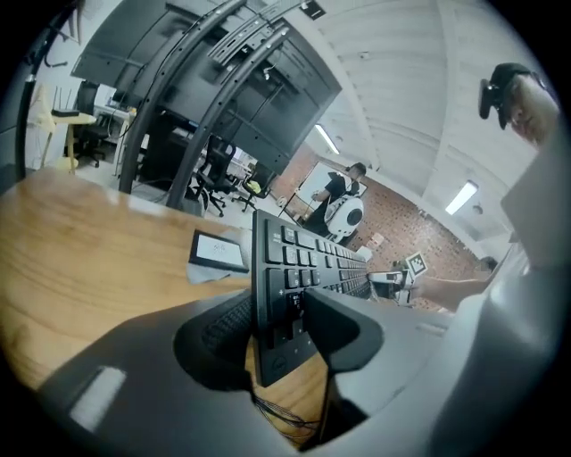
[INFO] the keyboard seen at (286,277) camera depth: 4.0 in
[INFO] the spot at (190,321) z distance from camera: 1.8 in
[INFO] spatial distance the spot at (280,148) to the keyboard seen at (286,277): 26.9 in
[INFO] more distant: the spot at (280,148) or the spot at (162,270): the spot at (280,148)
